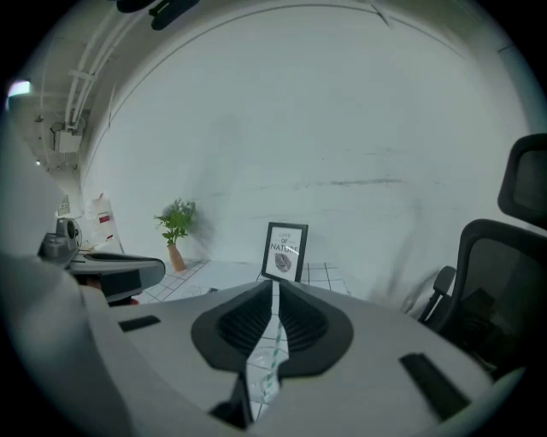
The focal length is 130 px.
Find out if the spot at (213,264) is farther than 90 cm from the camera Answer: nope
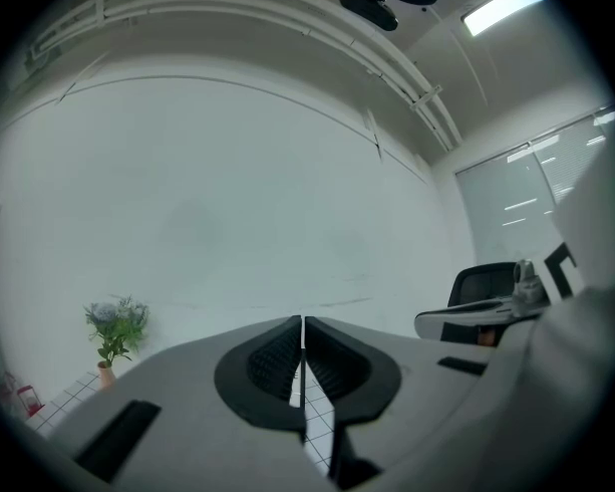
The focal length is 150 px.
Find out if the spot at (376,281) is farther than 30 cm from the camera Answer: yep
